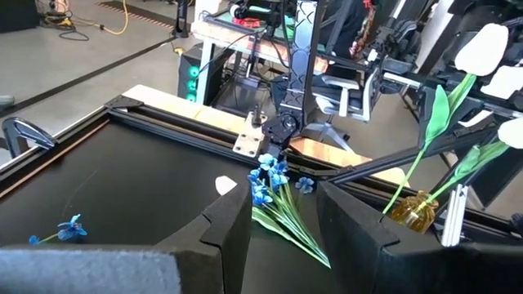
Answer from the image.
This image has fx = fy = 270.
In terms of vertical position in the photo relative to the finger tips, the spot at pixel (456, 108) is further up.
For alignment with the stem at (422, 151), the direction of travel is right.
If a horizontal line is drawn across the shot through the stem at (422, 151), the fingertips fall below it.
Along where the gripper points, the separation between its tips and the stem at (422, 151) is 23.4 cm.
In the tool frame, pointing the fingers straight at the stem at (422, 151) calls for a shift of 20.2 cm right and 6.7 cm down.
